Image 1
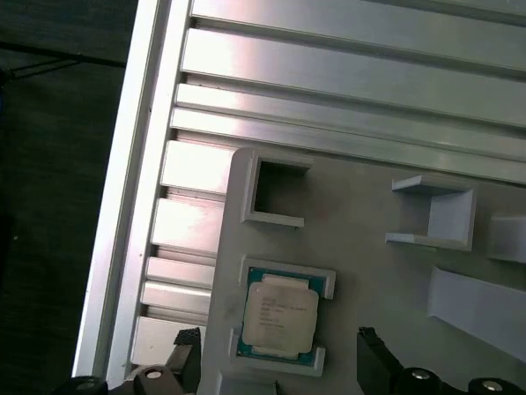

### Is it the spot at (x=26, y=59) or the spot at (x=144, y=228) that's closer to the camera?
spot at (x=144, y=228)

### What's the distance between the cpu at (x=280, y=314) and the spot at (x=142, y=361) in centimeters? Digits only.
10.0

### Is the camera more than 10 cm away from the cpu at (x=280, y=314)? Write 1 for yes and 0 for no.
1

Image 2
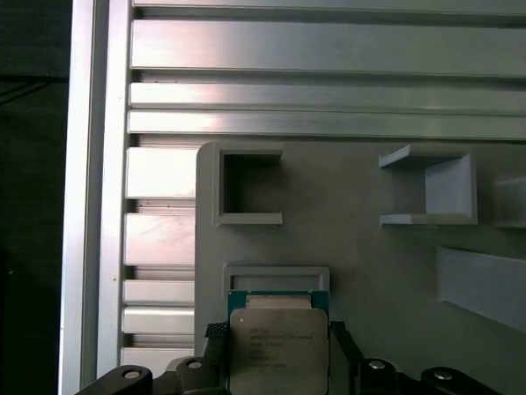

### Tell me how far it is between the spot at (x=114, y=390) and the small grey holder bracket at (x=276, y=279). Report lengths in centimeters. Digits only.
10.9

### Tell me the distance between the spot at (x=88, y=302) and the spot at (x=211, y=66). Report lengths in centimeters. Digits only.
16.2

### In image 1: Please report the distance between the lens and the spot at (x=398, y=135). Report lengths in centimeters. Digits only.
24.3

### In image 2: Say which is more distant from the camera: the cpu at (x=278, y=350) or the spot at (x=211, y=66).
spot at (x=211, y=66)

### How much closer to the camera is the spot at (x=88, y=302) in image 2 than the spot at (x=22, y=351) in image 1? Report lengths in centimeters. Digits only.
83.6

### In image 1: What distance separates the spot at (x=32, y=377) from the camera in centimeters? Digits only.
104.6

